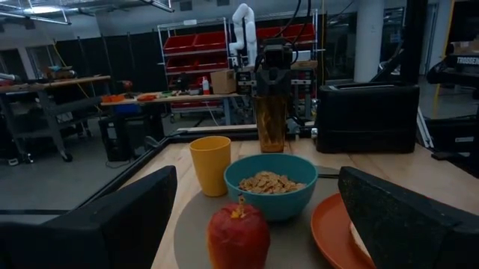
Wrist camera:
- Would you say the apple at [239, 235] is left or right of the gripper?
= left
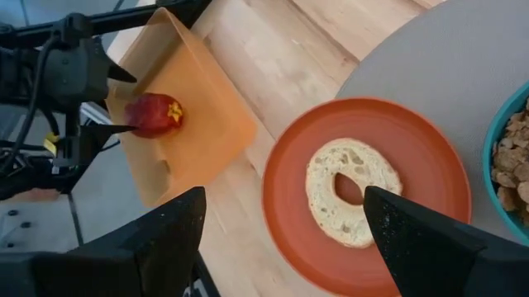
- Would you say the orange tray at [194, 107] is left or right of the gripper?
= left
